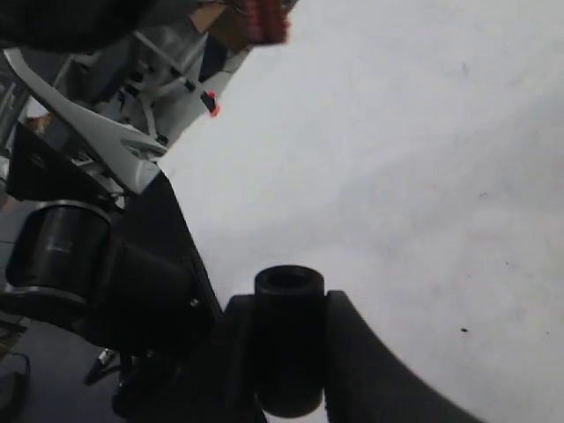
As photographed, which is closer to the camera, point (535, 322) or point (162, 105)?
point (535, 322)

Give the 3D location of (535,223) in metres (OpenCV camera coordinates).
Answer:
(0.156, 0.017, 0.273)

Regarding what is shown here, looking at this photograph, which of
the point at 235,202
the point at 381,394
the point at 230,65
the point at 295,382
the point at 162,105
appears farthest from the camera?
the point at 162,105

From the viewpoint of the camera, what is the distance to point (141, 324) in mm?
430

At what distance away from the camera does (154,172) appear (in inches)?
43.80

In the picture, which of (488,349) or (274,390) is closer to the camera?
(274,390)

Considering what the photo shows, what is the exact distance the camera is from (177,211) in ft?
1.923

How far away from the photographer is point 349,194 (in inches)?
15.35

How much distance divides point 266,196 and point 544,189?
0.265 m

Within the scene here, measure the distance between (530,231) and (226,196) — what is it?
336 mm

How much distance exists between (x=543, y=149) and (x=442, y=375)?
162 millimetres

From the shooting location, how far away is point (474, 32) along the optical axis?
38.3 cm

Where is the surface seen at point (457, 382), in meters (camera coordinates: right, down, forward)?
(0.102, 0.110, 0.258)

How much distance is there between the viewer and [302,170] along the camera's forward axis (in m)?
0.449

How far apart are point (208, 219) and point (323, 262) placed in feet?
0.658

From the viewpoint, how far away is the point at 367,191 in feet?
1.236

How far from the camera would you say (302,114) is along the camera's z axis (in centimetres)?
49.8

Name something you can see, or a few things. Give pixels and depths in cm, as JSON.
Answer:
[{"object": "black sleeve", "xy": [290, 348], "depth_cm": 10.3}]
